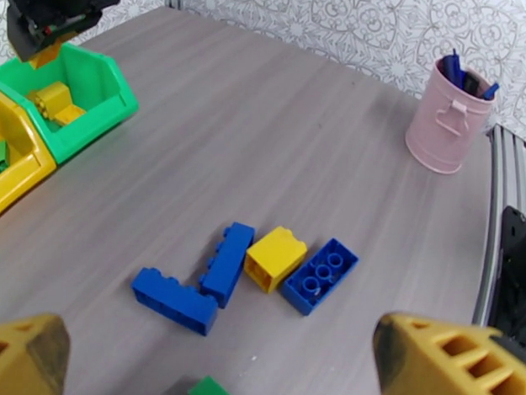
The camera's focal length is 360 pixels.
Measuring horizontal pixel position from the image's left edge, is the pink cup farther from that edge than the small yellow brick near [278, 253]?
yes

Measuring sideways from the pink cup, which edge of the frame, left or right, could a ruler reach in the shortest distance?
right

